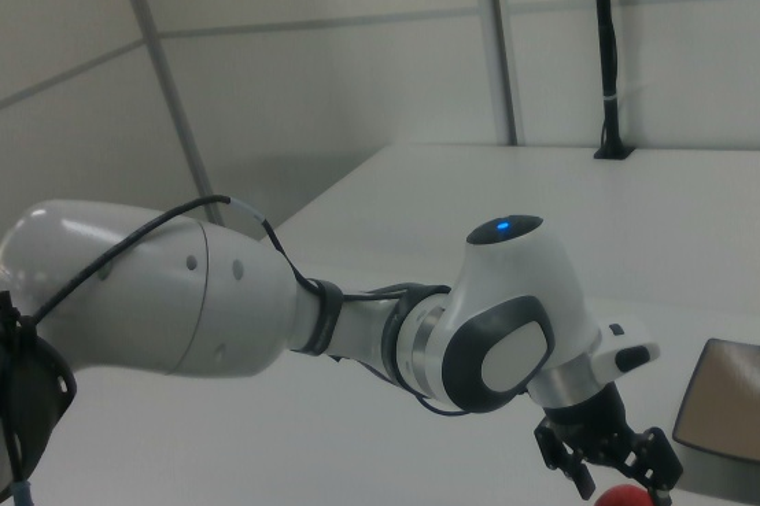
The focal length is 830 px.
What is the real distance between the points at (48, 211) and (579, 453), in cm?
54.4
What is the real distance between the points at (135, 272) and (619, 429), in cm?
48.2
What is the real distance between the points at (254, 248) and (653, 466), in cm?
44.5
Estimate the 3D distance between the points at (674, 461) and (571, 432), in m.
0.106
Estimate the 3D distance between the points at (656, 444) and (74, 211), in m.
0.546
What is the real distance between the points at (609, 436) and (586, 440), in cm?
2.8
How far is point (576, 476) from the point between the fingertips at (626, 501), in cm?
5.7
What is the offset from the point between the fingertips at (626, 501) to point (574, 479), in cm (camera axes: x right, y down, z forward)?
-5.3, -2.1, 1.1
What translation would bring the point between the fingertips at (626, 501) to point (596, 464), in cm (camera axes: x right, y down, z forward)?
-3.8, -4.4, -3.0
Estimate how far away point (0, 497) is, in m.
0.473
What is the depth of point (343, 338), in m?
0.737
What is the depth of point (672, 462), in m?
0.809
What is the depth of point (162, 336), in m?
0.529
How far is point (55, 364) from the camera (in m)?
0.486
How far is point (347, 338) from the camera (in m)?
0.740
